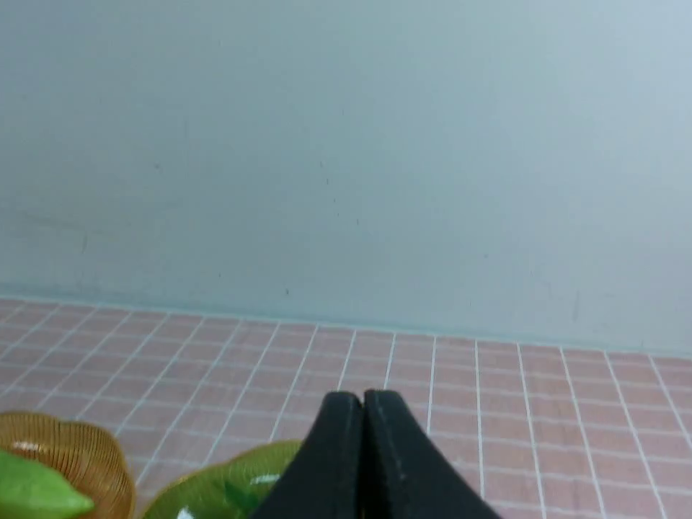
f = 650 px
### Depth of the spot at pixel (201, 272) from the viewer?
791 mm

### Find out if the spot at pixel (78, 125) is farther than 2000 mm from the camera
No

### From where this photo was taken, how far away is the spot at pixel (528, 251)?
713 mm

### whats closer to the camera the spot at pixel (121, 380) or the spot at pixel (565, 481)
The spot at pixel (565, 481)

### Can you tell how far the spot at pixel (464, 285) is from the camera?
743 mm

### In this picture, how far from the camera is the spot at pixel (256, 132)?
699 mm

